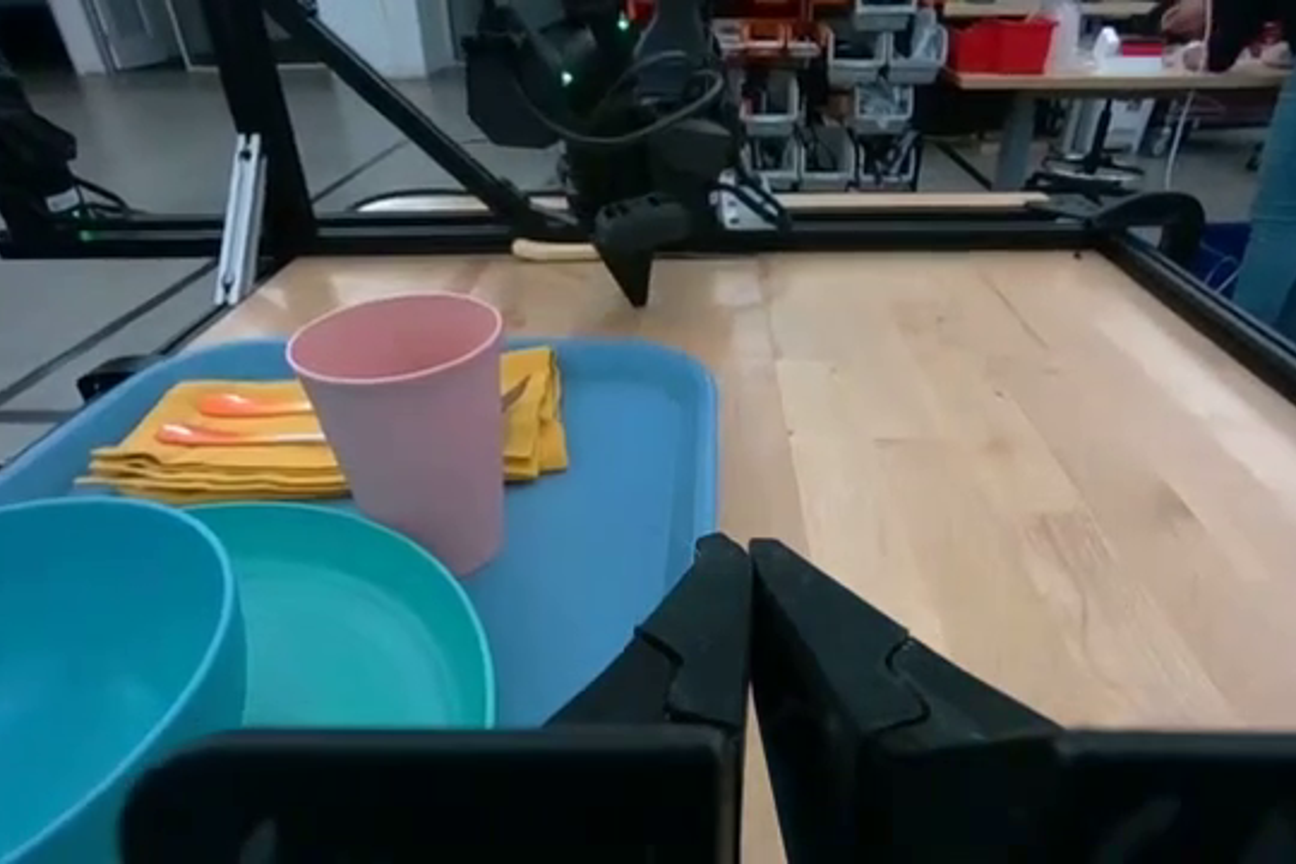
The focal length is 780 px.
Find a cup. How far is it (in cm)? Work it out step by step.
Location: (426, 339)
Opposite edges: (396, 298), (396, 529)
Size in the image = 529 - 298 = 231 px
Real size ≈ 10.3 cm
Distance from the camera = focal length · real size / size in the image = 780 · 10.3 / 231 = 34.8 cm
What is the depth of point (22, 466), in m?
0.395
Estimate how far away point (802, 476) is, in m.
0.418
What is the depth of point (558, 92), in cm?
44.6
